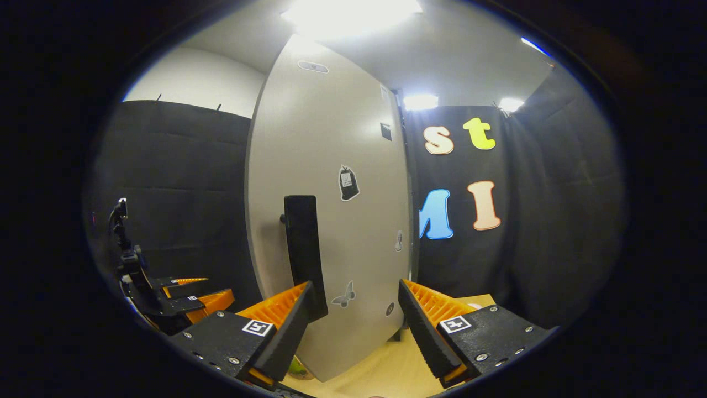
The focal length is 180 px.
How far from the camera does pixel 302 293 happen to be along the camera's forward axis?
0.124m

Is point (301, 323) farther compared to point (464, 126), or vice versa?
point (464, 126)

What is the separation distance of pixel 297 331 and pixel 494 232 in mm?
961

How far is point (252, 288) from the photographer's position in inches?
30.56

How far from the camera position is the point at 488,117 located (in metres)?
0.800

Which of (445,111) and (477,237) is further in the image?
(445,111)

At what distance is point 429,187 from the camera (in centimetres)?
87.3

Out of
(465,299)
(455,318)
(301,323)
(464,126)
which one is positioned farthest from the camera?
(464,126)

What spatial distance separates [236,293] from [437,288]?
1.066 metres

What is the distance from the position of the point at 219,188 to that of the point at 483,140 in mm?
1554

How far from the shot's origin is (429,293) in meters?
0.110

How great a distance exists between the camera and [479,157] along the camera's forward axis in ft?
2.645

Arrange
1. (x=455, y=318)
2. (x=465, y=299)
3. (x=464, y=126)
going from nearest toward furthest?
(x=455, y=318) → (x=465, y=299) → (x=464, y=126)

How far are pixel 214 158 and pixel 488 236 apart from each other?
5.012 feet

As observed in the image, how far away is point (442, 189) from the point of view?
0.845 m

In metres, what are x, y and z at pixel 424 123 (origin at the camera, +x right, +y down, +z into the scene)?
(0.468, -0.607, 1.014)

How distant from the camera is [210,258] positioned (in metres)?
0.626

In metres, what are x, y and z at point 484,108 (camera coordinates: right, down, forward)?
(0.919, -0.759, 0.816)

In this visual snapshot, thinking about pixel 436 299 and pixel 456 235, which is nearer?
pixel 436 299

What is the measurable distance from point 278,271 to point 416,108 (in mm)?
1390

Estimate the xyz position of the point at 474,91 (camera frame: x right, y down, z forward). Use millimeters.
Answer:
(883, -938, 816)

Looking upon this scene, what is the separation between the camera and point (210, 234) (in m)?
0.663

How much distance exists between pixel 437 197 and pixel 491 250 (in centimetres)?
44.4
